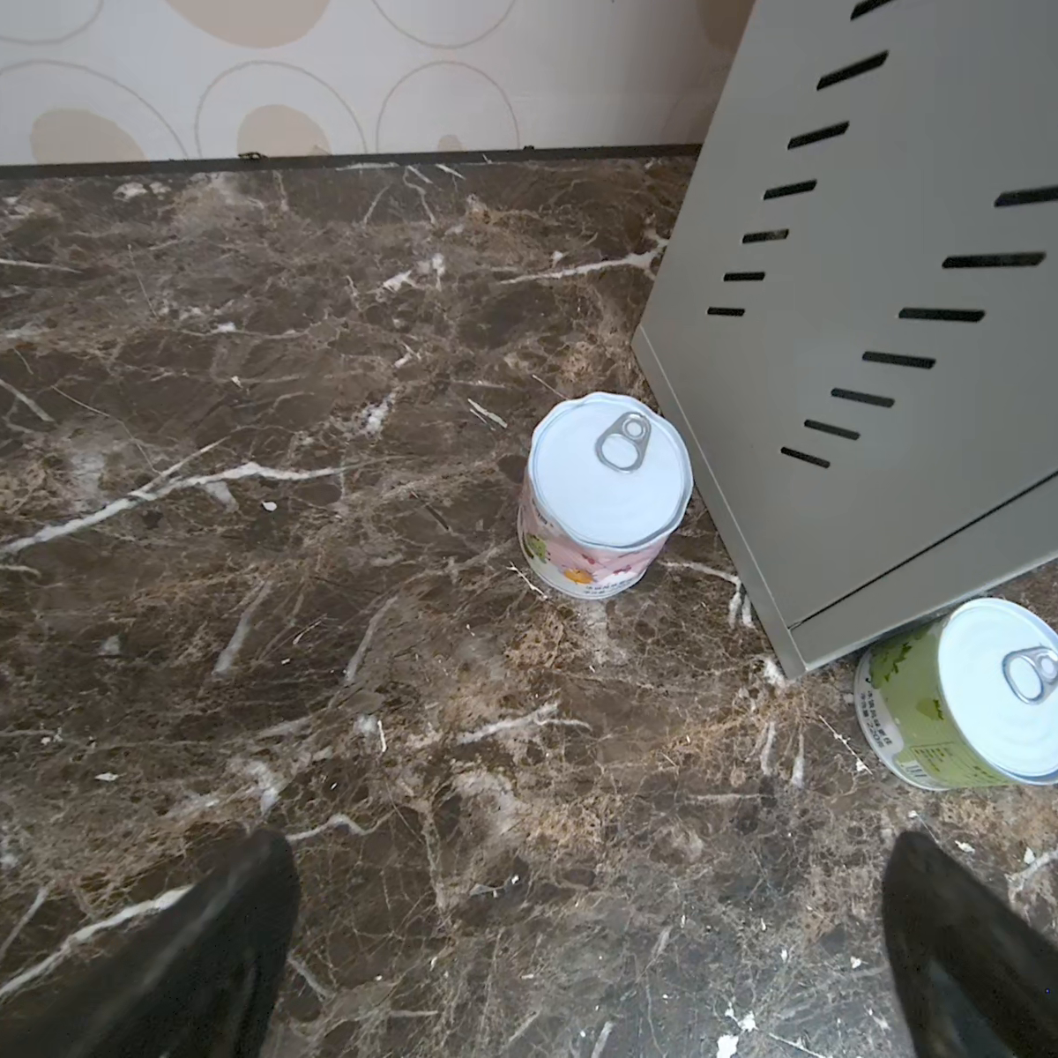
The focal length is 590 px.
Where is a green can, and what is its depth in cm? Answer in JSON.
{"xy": [969, 692], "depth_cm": 25.3}
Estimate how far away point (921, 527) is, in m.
0.208
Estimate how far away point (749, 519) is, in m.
0.303
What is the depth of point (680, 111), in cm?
47.7
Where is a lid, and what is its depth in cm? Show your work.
Position in the image: (610, 460)
Edge pixels: (530, 458), (690, 484)
Span in pixels = √((690 − 530)² + (484 − 458)²) = 162 px
True span ≈ 7.2 cm
Depth = focal length × true span / span in pixels = 590 × 7.2 / 162 = 26.2 cm
